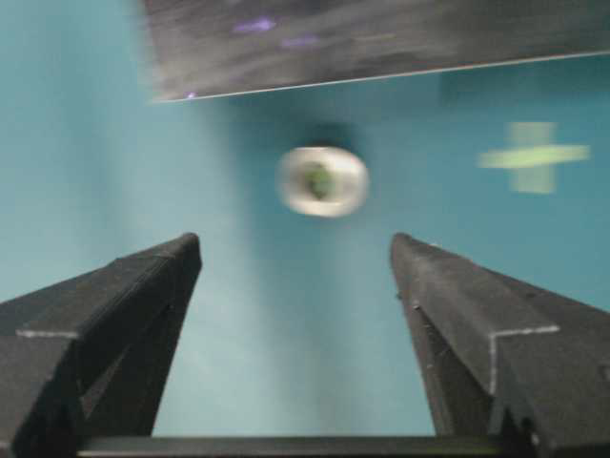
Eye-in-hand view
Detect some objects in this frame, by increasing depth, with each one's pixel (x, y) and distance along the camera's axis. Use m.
black flat panel: [207, 48]; 0.180 m
yellow tape cross: [532, 157]; 0.211 m
small white round object: [323, 181]; 0.219 m

